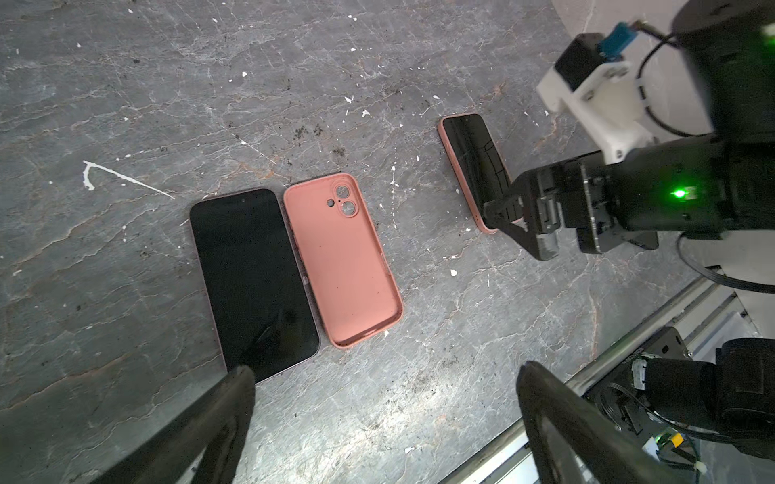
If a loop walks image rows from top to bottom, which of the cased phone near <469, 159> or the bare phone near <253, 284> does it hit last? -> the bare phone
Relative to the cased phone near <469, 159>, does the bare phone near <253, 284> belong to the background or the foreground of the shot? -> the foreground
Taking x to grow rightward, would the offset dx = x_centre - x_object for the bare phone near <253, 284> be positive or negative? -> positive
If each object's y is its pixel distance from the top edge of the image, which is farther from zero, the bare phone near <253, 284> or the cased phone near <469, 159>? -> the bare phone
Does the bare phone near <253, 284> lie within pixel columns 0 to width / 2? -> yes
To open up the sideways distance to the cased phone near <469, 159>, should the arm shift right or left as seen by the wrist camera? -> left
